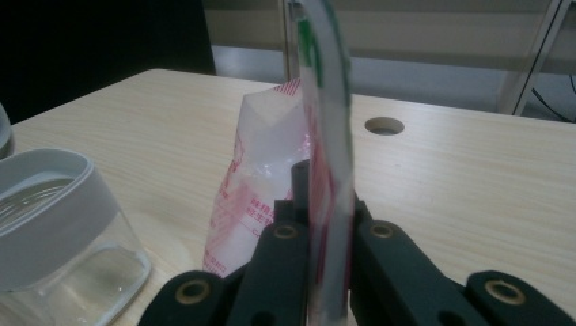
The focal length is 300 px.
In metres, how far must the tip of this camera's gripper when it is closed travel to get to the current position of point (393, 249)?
0.05

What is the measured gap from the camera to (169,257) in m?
0.25

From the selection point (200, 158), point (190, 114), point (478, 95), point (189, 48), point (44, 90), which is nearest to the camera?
point (200, 158)

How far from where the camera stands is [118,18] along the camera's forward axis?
96.5cm

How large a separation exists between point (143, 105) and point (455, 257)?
51.1 centimetres

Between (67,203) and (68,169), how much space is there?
4.9cm

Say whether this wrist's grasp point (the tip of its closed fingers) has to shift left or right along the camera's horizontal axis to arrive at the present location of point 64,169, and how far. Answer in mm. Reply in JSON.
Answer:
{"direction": "left", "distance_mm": 157}

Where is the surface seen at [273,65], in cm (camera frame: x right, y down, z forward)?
(-11.0, -76.9, 233.5)

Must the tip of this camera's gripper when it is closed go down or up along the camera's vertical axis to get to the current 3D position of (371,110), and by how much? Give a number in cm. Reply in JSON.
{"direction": "up", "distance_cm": 8.3}

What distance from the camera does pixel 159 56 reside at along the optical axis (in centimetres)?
114.2

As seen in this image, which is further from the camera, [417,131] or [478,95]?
[478,95]

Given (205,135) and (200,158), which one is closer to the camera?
(200,158)

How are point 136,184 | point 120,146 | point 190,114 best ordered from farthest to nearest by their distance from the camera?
point 190,114, point 120,146, point 136,184

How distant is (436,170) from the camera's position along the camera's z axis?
31.0 centimetres

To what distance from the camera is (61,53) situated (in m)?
0.83

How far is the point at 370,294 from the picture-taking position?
0.205 feet

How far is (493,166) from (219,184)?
29.1 centimetres

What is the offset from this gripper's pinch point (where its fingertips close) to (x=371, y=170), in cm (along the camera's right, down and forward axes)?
(8.2, 0.1, 20.6)

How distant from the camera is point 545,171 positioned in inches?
11.60

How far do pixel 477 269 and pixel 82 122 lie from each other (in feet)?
1.83

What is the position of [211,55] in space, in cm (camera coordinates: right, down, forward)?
(-35.4, -50.2, 136.8)

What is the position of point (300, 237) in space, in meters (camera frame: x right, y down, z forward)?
(0.003, 0.017, 0.070)

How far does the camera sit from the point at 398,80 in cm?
211.3

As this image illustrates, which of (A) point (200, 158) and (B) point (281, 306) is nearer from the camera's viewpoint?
(B) point (281, 306)

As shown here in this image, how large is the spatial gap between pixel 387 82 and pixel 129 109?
1.95 m

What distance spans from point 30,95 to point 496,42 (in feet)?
5.78

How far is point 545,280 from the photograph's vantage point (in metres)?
0.20
